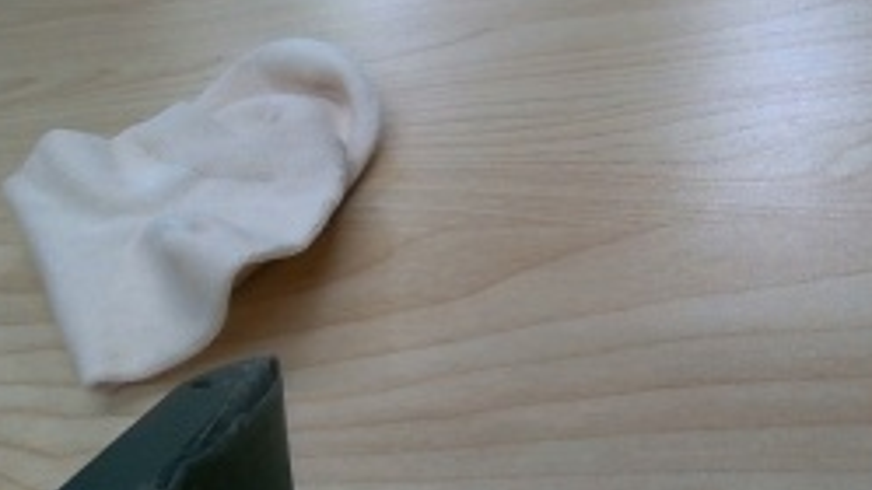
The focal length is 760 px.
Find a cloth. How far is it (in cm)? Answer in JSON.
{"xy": [152, 250], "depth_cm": 17.0}
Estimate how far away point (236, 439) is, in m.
0.081
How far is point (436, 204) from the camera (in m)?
0.189
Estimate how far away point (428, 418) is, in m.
0.147
